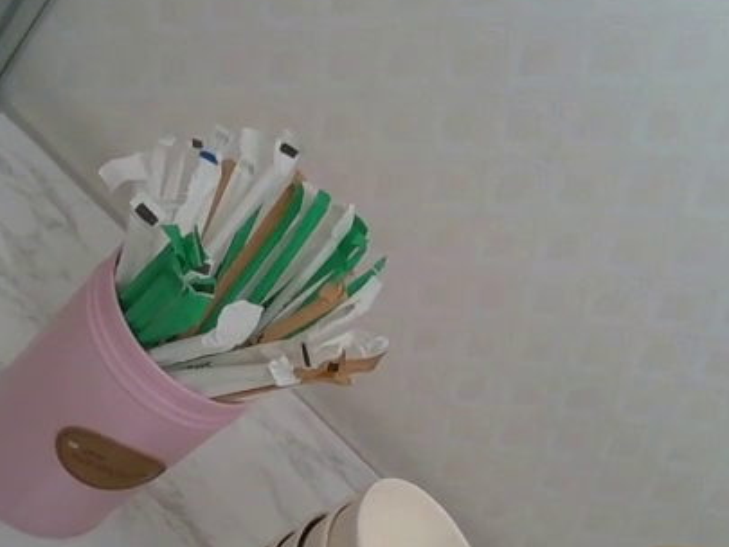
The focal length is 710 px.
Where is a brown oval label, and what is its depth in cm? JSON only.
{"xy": [96, 459], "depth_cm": 34.8}
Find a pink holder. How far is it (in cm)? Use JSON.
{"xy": [83, 420], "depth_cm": 33.7}
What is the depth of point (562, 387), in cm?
62.1
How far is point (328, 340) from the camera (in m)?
0.341
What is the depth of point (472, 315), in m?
0.612
